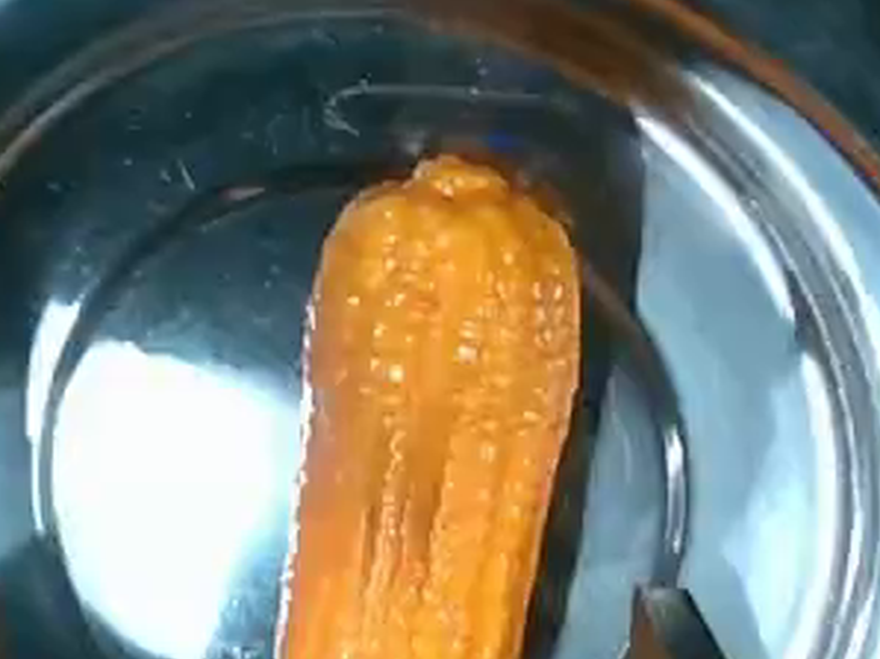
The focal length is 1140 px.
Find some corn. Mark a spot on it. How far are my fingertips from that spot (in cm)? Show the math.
Where the fingertips would meet: at (324, 604), depth: about 15.6 cm
Corn: at (425, 466), depth: about 18.4 cm
Ahead = object depth - fingertip depth = 18.4 - 15.6 = 2.8 cm
Right of the fingertips: about 1.5 cm
Down from the fingertips: about -1.2 cm
Straight-line distance = sqrt(ahead^2 + right^2 + down^2) = sqrt(2.8^2 + 1.5^2 + (-1.2)^2) = 3.4 cm
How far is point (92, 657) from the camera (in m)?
0.24
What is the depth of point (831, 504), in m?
0.22
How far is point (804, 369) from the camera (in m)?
0.22
